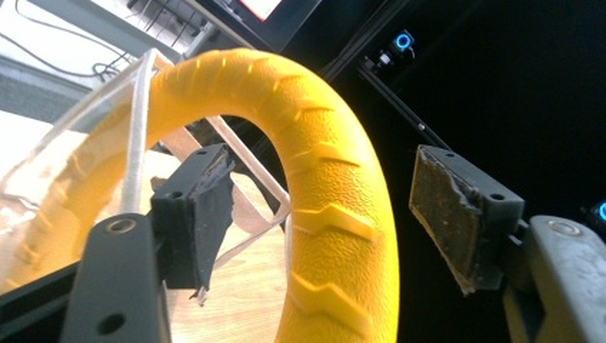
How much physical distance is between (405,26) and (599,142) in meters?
0.82

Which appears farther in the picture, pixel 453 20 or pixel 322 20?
pixel 322 20

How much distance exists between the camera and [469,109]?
1150 millimetres

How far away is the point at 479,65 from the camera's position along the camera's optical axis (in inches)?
45.65

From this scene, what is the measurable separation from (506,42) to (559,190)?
559 millimetres

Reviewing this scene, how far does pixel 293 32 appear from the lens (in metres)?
1.58

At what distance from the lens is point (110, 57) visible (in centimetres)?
184.7

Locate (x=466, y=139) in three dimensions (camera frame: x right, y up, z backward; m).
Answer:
(0.600, 0.119, -1.134)

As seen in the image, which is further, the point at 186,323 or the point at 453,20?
the point at 453,20

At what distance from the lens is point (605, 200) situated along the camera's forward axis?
0.90 meters

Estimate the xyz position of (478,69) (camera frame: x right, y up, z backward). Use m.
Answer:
(0.659, 0.386, -1.161)

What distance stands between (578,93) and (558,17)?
0.924 ft

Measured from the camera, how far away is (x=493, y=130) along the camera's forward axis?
1.09 meters

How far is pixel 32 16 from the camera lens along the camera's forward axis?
164.2 centimetres

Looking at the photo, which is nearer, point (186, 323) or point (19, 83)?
point (186, 323)

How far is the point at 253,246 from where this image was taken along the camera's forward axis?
1.723 feet

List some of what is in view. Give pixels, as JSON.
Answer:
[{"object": "yellow ring", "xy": [336, 215]}]

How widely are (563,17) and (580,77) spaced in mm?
225
